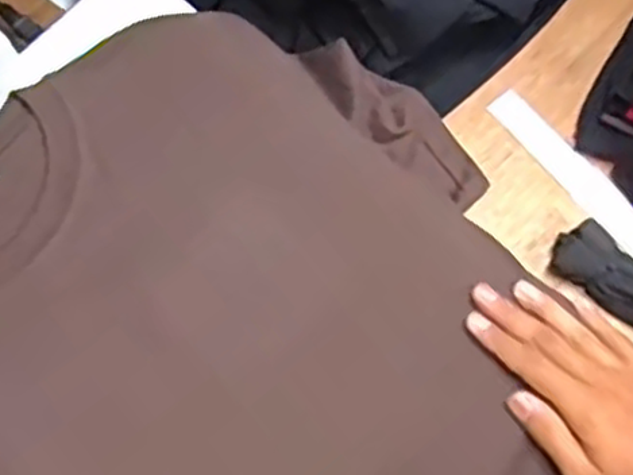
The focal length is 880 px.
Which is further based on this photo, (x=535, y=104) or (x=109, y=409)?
(x=535, y=104)

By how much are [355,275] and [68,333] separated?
0.185 m

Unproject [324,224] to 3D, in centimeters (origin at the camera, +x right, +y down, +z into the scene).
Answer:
(0.6, -0.9, 58.7)

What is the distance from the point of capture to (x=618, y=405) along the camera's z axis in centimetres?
52.2

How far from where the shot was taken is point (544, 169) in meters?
0.717

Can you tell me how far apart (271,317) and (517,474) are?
0.610 ft

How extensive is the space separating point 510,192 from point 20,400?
0.403m

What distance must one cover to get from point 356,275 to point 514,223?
19.5 cm

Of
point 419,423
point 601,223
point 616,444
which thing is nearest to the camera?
point 616,444

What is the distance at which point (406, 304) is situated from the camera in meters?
0.577

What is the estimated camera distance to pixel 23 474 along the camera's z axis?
0.533 m

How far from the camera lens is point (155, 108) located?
611mm

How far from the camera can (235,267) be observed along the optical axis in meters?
0.584

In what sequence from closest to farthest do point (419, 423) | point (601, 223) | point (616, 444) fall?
1. point (616, 444)
2. point (419, 423)
3. point (601, 223)

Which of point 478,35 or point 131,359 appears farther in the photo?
point 478,35

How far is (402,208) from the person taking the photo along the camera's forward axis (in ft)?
1.923

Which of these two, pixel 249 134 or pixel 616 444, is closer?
pixel 616 444

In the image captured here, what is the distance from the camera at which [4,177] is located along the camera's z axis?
604 mm

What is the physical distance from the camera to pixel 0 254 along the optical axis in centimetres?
58.2

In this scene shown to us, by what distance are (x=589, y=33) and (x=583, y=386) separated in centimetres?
35.1

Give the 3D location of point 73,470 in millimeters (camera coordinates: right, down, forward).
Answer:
(-145, 140, 543)

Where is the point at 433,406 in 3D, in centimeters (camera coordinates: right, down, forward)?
(7.6, 10.9, 56.6)

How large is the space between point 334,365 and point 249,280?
79mm
